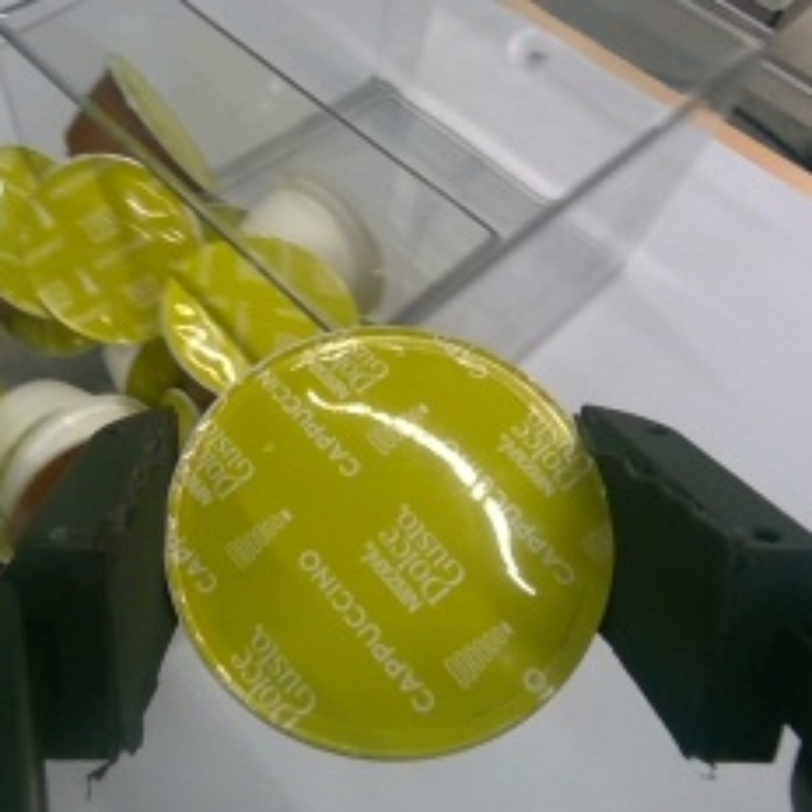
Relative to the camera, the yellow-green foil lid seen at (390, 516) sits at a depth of 8.9 cm.
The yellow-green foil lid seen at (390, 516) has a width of 5.1 cm.
